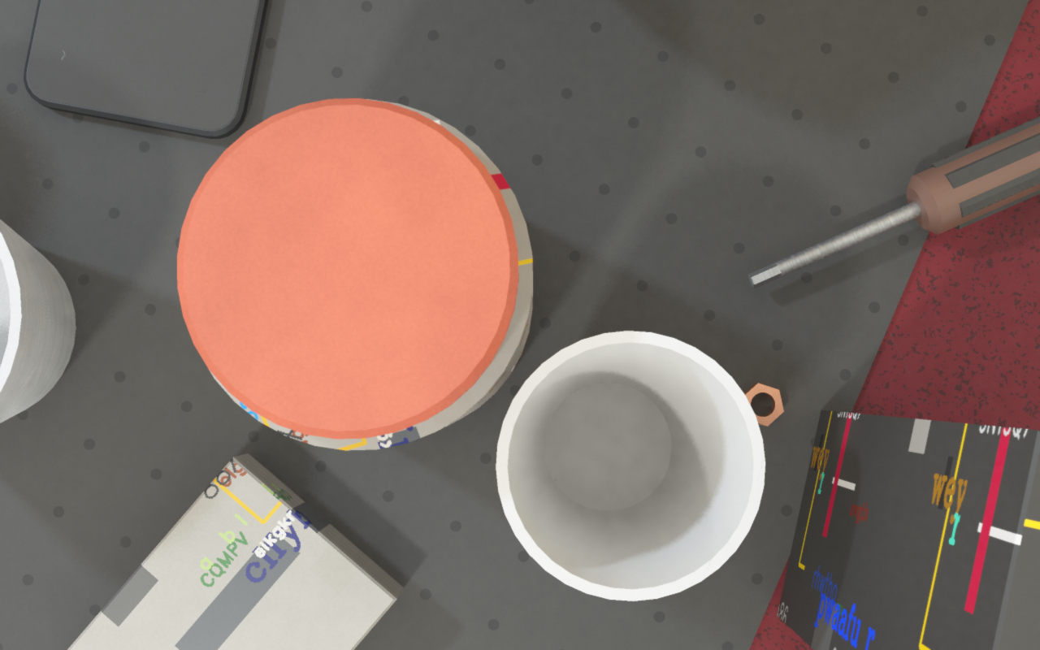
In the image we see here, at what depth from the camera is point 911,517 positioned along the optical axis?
13.16 inches

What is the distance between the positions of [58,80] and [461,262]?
0.211m

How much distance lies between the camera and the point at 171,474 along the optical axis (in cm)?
46.4

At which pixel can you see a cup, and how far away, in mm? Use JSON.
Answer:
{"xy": [630, 465], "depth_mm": 459}

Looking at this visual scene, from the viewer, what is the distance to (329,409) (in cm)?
32.1

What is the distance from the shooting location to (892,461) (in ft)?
1.187

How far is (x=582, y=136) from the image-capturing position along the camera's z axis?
1.536 feet

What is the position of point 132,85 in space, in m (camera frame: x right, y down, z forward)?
(-0.131, -0.081, 0.462)

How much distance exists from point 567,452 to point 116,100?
19.4cm

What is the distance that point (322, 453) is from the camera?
46.4cm

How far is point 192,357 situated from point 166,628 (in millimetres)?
91

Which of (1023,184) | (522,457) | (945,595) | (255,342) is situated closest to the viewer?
(945,595)

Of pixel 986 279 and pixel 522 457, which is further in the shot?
pixel 986 279

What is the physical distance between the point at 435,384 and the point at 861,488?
5.43 inches

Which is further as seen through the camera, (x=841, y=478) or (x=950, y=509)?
(x=841, y=478)

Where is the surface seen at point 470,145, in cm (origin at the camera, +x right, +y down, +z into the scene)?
(-1.2, -4.5, 34.3)

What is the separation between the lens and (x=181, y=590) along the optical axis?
0.437 m

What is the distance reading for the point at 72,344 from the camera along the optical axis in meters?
0.464
